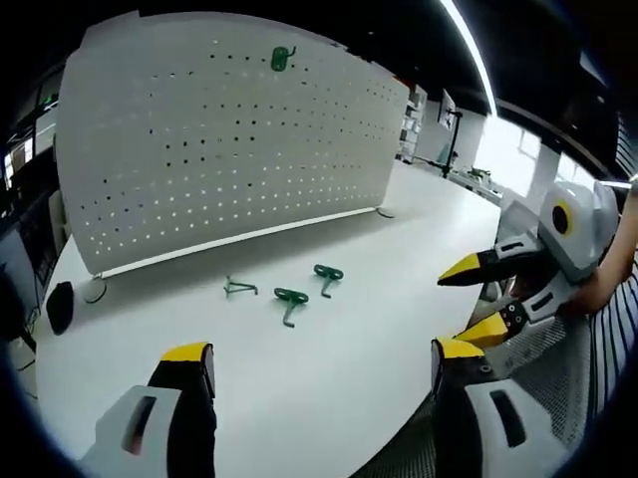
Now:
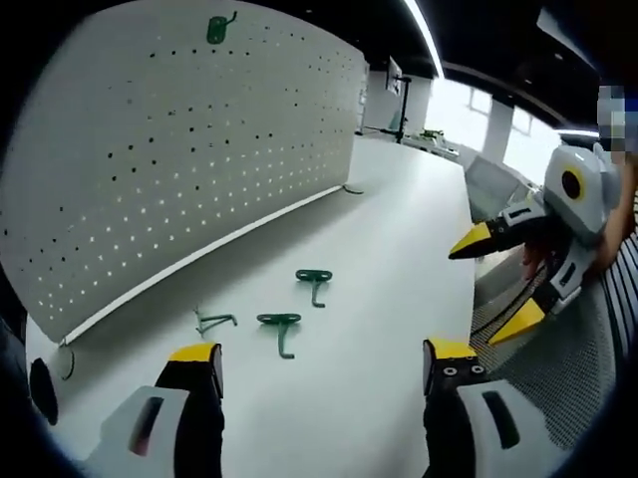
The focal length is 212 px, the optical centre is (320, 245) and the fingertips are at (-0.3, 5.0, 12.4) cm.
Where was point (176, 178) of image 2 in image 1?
[221, 175]
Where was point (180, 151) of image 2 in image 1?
[232, 154]
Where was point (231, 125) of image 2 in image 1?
[282, 141]
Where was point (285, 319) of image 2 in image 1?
[295, 297]
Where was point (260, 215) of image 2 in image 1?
[295, 219]
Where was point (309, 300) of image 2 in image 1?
[319, 290]
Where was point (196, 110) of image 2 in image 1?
[252, 123]
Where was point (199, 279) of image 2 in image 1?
[232, 256]
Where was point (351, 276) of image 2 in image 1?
[362, 281]
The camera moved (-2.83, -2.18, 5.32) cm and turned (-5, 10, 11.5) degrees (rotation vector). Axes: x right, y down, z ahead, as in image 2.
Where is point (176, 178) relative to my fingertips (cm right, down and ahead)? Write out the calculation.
In image 1: (221, 175)
Lens distortion: too large to triangulate
Depth: about 20.1 cm
Right of the camera: about -17.2 cm
Down from the camera: about -8.0 cm
Offset = (right, down, depth) - fingertips = (-17.2, -8.0, 20.1) - (-0.3, 5.0, 12.4) = (-16.9, -13.0, 7.7) cm
If I closed now, would that point be between the fingertips? no
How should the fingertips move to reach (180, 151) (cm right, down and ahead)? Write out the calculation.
In image 1: (232, 154)
Lens distortion: too large to triangulate
Depth: about 18.9 cm
Right of the camera: about -16.3 cm
Down from the camera: about -10.9 cm
Offset = (right, down, depth) - fingertips = (-16.3, -10.9, 18.9) - (-0.3, 5.0, 12.4) = (-16.0, -15.9, 6.5) cm
If I closed now, would that point be between the fingertips? no
